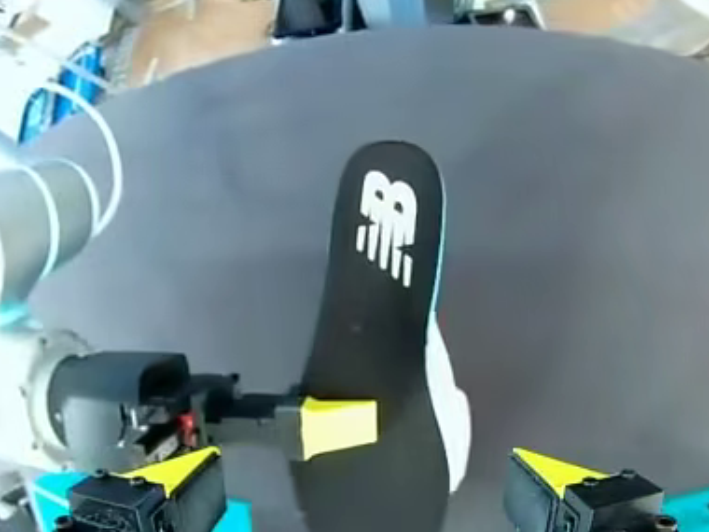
Q: Is the gap between the camera and the spot at pixel (196, 159) smaller than 0.4 m?
A: Nope
Q: Let me check the distance from the spot at pixel (605, 94) to the spot at pixel (264, 75). I need it in m. Roughly is fine.
A: Roughly 0.46 m
Q: What distance separates the spot at pixel (605, 94) from the camera in m? Roughly is fine.
A: Roughly 0.41 m
Q: Depth estimate for the spot at pixel (674, 417), please. I need it in m. Roughly is fine.
A: Roughly 0.35 m
Q: The spot at pixel (336, 439) — depth in m? Roughly is fine.
A: Roughly 0.18 m
Q: Camera distance of the spot at pixel (264, 75) in m? Roughly is fine.
A: Roughly 0.50 m
Q: Less than 1 m from the camera: is that where the spot at pixel (611, 178) is?
A: Yep
